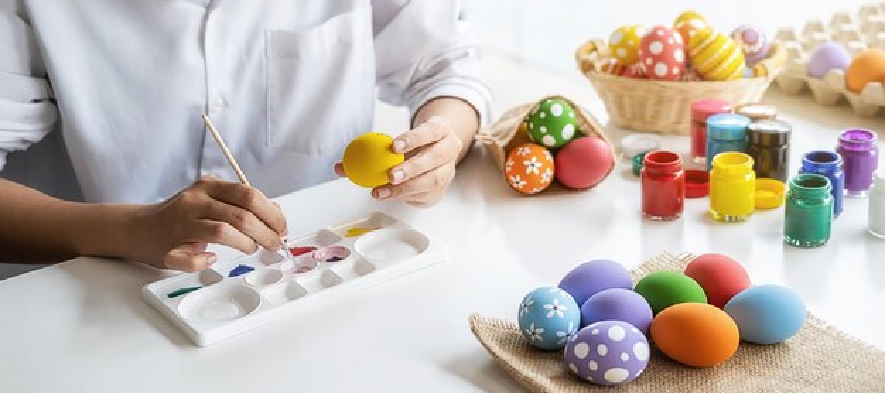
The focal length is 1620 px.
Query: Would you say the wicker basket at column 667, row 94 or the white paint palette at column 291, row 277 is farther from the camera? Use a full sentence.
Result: In terms of distance to the camera, between the wicker basket at column 667, row 94 and the white paint palette at column 291, row 277 the larger belongs to the wicker basket.
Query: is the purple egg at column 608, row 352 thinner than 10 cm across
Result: Yes.
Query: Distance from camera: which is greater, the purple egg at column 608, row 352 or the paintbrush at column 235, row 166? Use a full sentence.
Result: Between the paintbrush at column 235, row 166 and the purple egg at column 608, row 352, the one that lies farther from the camera is the paintbrush.
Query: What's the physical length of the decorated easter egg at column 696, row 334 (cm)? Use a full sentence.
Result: The length of the decorated easter egg at column 696, row 334 is about 6 cm.
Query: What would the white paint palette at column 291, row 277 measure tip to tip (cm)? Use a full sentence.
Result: Taking its longest dimension, the white paint palette at column 291, row 277 measures about 23 cm.
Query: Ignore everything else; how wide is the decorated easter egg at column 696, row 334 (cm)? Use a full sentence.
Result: A grasp on the decorated easter egg at column 696, row 334 requires a jaw opening of about 4 cm.
